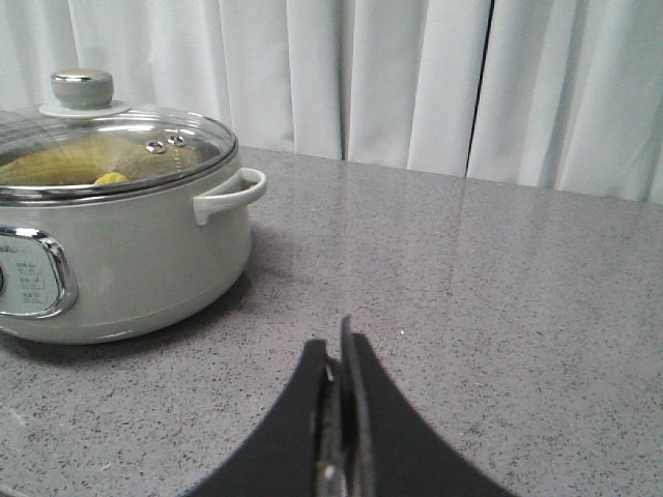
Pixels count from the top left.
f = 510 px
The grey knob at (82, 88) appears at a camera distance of 460 mm.
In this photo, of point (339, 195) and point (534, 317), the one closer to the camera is point (534, 317).
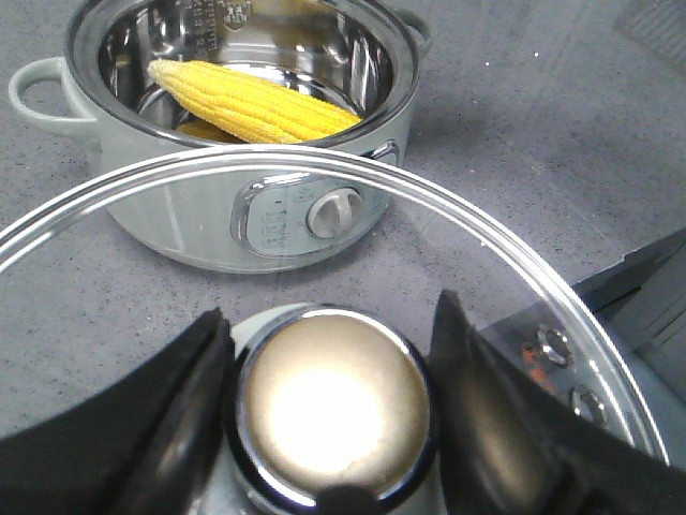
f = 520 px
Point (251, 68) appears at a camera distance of 482 mm.
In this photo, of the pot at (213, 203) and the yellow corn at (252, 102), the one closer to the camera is the pot.
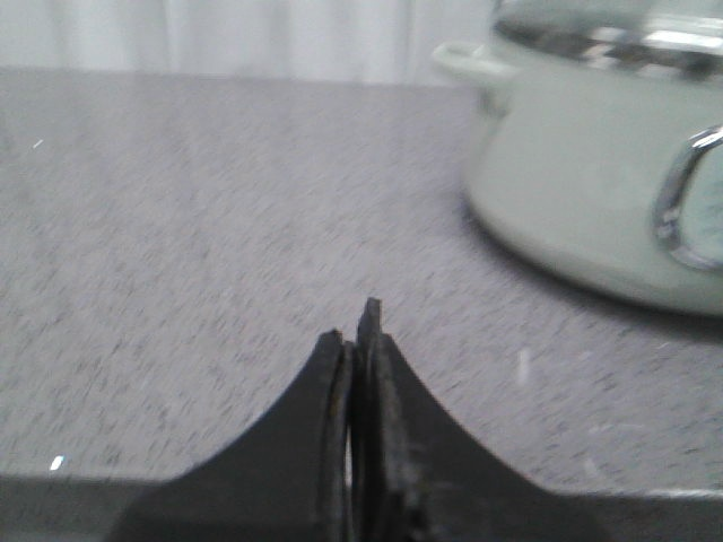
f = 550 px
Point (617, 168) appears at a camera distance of 270 mm.
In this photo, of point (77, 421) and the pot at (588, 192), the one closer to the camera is point (77, 421).
